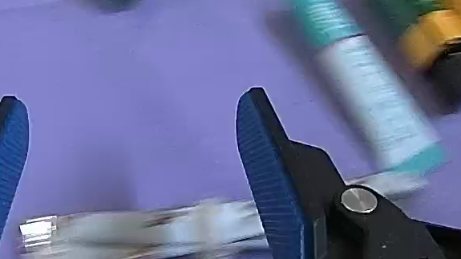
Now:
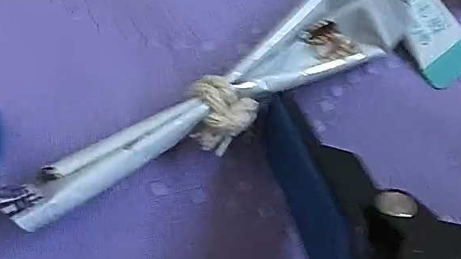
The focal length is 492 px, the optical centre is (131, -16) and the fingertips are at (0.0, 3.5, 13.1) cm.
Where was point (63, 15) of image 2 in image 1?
[95, 108]
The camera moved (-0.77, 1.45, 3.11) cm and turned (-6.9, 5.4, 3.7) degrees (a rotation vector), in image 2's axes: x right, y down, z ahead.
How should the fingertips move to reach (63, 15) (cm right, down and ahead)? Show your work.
Match in image 1: (95, 108)
Lens distortion: too large to triangulate
Depth by eye ≈ 14.4 cm
Right of the camera = (x − centre x) × depth / focal length = (63 − 131) × 14.4 / 492 = -2.0 cm
Down from the camera = (y − centre y) × depth / focal length = (15 − (-16)) × 14.4 / 492 = 0.9 cm
From the fingertips = (right, down, depth) − fingertips = (-2.0, 0.9, 14.4) − (0.0, 3.5, 13.1) = (-2.0, -2.6, 1.3) cm
Would closing now pinch that exact spot? no
